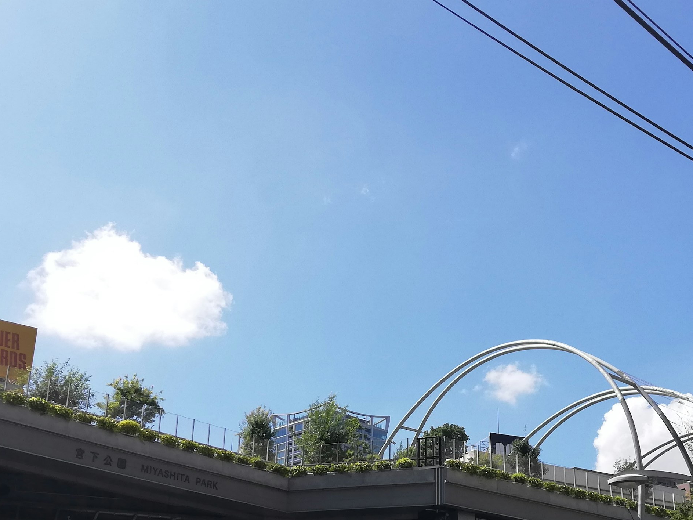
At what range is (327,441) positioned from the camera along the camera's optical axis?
5373cm

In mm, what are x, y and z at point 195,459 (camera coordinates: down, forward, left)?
(9874, 46958, 7450)

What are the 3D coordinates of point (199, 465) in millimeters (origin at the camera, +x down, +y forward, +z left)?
(10226, 47054, 7252)

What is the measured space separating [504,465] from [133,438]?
2114 cm

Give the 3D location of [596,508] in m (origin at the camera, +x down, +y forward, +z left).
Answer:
(14.45, 54.23, -14.52)

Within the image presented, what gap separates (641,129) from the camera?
36.7ft

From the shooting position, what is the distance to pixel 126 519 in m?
55.5

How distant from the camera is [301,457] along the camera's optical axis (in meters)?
58.2

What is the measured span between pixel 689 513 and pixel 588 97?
3276 centimetres

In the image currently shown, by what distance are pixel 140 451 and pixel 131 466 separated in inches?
31.6

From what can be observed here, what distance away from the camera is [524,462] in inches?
2153

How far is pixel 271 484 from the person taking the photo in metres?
49.3

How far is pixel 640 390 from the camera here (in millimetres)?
58180

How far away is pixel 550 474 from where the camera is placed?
55490 mm

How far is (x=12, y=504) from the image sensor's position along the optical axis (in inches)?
2035

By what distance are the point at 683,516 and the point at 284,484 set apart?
20375mm
